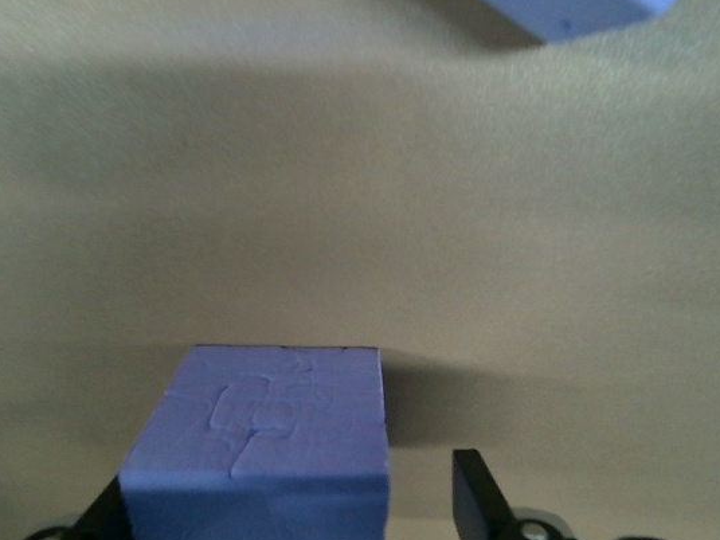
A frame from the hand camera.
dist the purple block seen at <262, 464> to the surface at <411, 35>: 0.114 m
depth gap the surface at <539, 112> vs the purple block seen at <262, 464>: 0.032 m
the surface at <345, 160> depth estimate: 0.150 m
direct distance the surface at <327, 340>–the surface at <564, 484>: 0.101 m
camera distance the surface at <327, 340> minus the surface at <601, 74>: 0.027 m
